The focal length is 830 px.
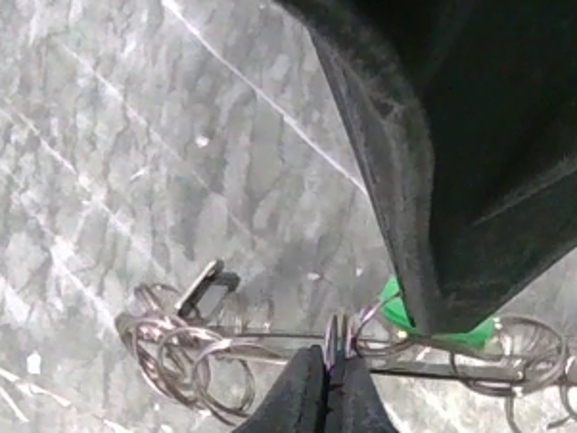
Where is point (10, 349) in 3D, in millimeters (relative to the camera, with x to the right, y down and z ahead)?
(-110, 54, 339)

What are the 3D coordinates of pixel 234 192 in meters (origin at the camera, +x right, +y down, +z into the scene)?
(-0.020, -0.009, 0.321)

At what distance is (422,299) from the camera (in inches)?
4.81

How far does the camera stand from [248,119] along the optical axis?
323 mm

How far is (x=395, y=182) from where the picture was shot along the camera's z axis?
8.9 centimetres

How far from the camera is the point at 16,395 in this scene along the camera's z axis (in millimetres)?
336

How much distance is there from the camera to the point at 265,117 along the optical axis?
0.32m

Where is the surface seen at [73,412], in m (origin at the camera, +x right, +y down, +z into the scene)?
(-0.083, 0.077, 0.329)

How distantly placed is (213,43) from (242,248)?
0.08 metres

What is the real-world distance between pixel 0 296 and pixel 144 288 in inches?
2.50

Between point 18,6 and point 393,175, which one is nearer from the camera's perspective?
point 393,175

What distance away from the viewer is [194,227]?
324 mm

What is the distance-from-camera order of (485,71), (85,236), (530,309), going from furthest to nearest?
(85,236)
(530,309)
(485,71)

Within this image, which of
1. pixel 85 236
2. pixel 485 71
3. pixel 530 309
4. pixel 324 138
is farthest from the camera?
pixel 85 236

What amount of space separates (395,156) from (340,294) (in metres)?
0.23

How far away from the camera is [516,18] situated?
0.08 meters

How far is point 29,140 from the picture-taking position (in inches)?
13.66

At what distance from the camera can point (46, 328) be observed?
336 millimetres

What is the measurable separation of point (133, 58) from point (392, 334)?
149 millimetres

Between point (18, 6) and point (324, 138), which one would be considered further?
point (18, 6)

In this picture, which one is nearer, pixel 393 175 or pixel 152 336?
pixel 393 175
